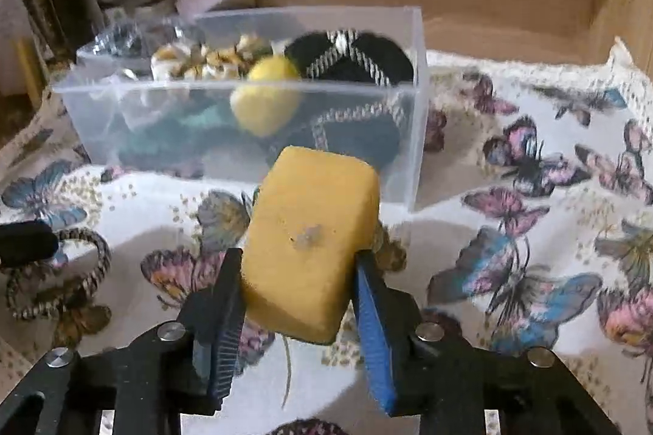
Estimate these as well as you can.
1. Scanning this photo from top to bottom, which do you reach first, the black pouch or the yellow sponge?
the black pouch
2. Suppose a depth sensor read the yellow sponge as exactly as far away as the black pouch, and the reading for the black pouch was accurate. Was the reading for the yellow sponge too high or too low?
too high
3. Suppose the yellow sponge and the yellow ball traded spots. Would the yellow sponge then be farther from the camera than the yellow ball?
yes
